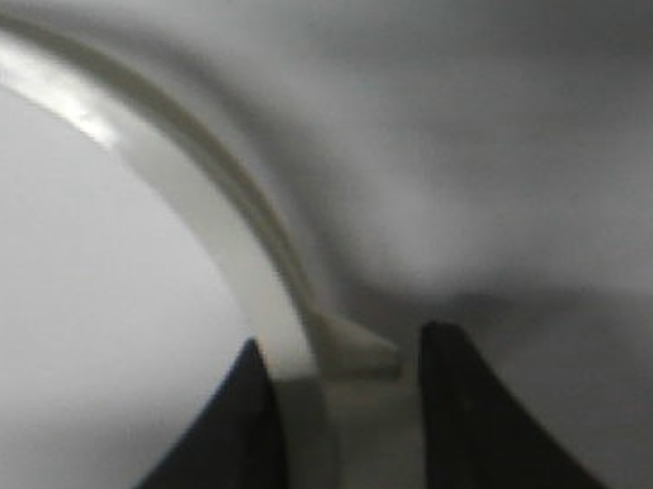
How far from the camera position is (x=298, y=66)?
12.1cm

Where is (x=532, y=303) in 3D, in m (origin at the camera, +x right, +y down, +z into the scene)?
(0.029, 0.008, 0.126)

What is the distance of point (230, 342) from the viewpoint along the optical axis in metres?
0.131

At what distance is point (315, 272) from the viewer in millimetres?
127

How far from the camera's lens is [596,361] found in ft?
0.417

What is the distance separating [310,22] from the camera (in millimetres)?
120

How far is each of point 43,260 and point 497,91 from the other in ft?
0.230

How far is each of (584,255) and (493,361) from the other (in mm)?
20

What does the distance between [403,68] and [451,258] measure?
28 millimetres

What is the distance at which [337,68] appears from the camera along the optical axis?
121 millimetres

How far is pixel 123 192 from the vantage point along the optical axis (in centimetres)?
12.7

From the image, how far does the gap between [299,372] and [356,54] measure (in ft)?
0.150

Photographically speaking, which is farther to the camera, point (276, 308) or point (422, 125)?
point (422, 125)

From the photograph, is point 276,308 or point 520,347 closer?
point 276,308

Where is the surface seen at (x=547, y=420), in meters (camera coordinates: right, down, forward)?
(0.032, 0.025, 0.129)

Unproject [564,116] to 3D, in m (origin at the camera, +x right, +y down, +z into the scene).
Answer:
(0.033, -0.018, 0.120)

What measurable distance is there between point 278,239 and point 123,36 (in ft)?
0.127

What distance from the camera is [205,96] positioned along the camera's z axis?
12.3 cm

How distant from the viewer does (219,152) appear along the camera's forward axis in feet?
0.358
